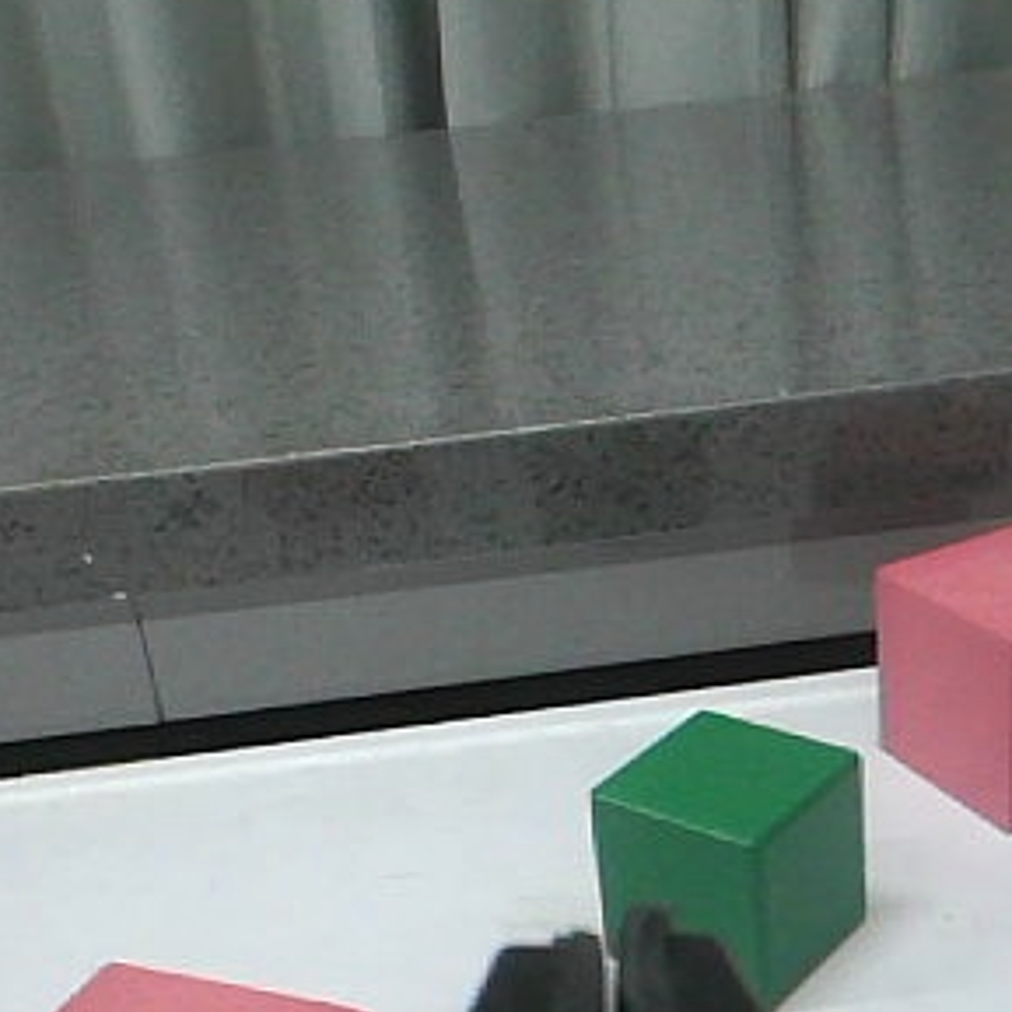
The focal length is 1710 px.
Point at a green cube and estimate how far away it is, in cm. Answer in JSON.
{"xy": [730, 828], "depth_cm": 39.6}
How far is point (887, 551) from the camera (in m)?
0.550
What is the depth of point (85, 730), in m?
0.564
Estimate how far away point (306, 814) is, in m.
0.518
